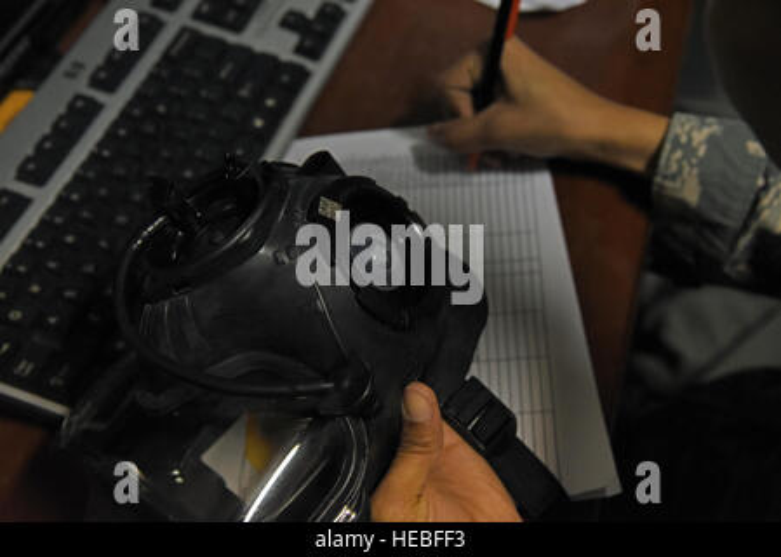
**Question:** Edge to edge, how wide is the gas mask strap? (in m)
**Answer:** 0.021 metres

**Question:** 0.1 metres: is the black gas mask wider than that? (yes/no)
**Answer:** yes

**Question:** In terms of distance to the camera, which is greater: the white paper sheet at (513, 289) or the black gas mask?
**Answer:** the white paper sheet

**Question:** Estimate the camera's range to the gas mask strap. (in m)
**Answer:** 0.643 metres

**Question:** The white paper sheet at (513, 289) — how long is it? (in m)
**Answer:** 0.251 metres

